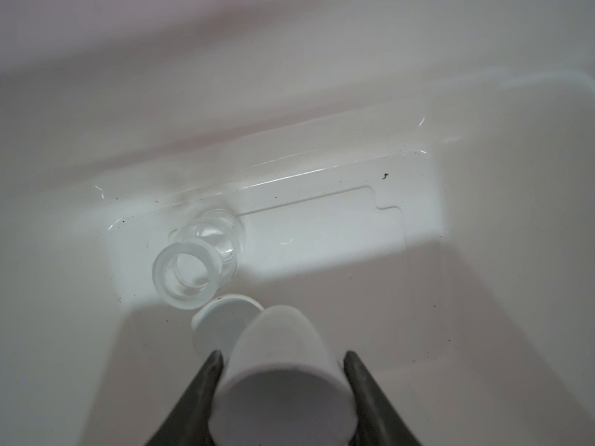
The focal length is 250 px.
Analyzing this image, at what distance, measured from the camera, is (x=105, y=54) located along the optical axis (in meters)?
0.180

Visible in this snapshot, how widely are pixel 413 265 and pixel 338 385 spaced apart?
16.4 cm

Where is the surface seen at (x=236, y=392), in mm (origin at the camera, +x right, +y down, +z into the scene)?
(-19, 48, 74)

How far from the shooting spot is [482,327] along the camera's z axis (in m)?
0.207

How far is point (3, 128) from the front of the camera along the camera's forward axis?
182 millimetres

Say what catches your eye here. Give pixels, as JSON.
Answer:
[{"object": "white round dish", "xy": [282, 374]}, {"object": "tiny clear glass cup", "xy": [196, 266]}]

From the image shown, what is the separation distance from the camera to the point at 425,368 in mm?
233

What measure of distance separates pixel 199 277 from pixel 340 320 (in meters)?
0.137

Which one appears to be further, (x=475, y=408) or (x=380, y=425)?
(x=475, y=408)

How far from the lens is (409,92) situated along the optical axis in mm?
196

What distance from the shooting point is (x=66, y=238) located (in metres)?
0.197

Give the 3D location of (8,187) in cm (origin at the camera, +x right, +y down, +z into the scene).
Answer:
(-23.5, -2.7, 18.8)

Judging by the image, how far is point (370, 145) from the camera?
20.0 cm

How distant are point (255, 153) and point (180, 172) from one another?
2.45 inches

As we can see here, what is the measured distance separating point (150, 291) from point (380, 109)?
0.233 metres

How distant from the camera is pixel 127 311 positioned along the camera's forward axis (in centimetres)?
20.7

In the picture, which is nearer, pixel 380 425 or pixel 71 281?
pixel 380 425
